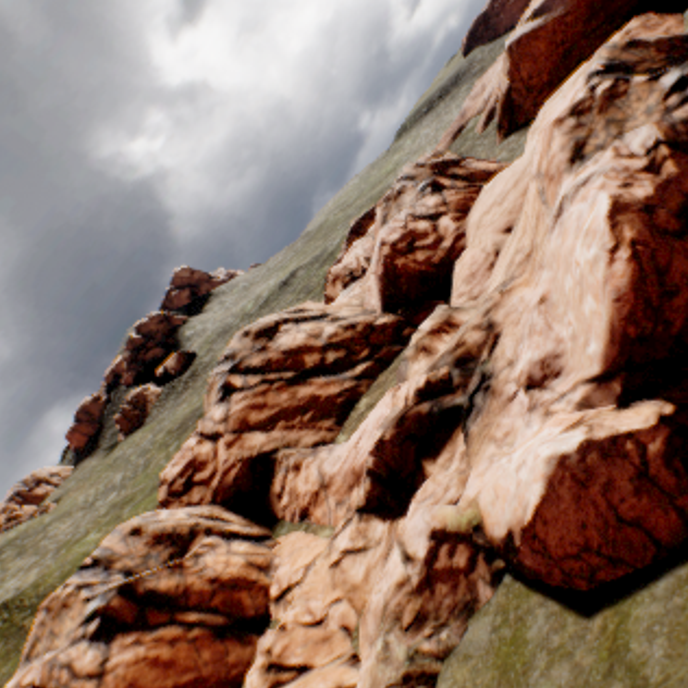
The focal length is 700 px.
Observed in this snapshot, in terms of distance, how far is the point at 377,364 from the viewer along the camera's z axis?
38280 millimetres

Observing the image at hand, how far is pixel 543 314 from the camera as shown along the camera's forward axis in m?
21.2

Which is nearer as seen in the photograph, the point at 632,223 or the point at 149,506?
the point at 632,223

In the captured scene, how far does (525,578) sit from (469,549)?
6.56 ft

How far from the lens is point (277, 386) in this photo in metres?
39.4

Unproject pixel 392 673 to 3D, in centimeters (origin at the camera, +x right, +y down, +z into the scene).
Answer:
(138, 845, 1826)

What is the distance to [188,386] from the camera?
79.1 meters

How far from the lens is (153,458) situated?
66674 mm

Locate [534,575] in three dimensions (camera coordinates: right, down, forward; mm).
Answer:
(4858, 5773, 17290)

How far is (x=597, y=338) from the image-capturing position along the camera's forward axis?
17.2 m

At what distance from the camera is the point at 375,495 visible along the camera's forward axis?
25.9 metres

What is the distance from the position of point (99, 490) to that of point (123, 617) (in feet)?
158

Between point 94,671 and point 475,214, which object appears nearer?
point 94,671

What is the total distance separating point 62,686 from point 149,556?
6.35 metres

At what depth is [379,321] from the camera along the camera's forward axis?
39.8 meters

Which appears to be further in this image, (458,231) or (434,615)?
(458,231)

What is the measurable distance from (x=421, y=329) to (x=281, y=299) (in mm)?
47364

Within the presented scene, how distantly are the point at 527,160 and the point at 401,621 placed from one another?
26.5 meters

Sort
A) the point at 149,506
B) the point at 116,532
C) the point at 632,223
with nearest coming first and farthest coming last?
the point at 632,223 < the point at 116,532 < the point at 149,506

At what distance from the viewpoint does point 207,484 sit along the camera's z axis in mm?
38554

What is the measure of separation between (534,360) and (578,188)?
5325mm

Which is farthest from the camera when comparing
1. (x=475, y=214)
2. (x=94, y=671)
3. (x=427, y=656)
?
(x=475, y=214)

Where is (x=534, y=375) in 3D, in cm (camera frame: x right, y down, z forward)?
(592, 93, 2086)
